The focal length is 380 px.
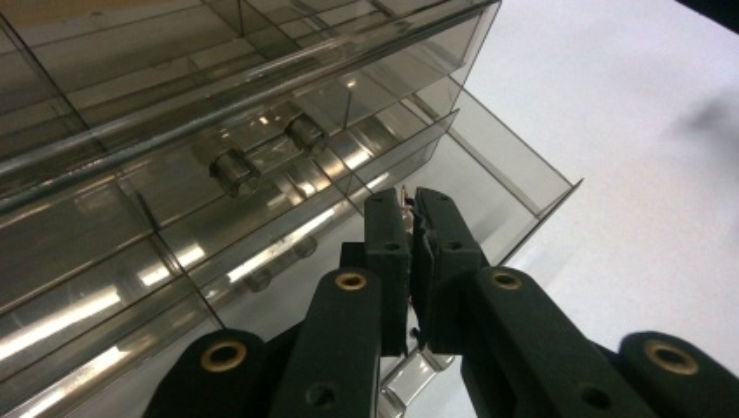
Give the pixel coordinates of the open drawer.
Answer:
(488, 175)

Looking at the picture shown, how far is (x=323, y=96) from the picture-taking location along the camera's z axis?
0.394 ft

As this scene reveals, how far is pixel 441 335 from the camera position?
0.083 metres

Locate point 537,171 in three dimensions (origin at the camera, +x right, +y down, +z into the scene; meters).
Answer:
(0.077, -0.017, 0.173)

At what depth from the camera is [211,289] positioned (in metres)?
0.171

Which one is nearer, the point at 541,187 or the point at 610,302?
the point at 541,187

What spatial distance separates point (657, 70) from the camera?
36.7 centimetres

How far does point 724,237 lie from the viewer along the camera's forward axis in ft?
0.838

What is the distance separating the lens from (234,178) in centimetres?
10.3

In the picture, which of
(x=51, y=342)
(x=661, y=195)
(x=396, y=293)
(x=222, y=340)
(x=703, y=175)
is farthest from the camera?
(x=703, y=175)

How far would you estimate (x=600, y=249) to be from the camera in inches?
9.03

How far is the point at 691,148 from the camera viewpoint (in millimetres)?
306

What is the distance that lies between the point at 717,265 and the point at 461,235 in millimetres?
257

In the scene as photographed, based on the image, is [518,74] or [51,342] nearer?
[51,342]

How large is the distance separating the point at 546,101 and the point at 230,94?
0.277 m

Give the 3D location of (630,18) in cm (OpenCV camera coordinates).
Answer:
(29.3, -21.5, 42.2)

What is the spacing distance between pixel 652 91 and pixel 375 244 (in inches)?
15.14

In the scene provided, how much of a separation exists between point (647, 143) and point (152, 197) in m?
0.346
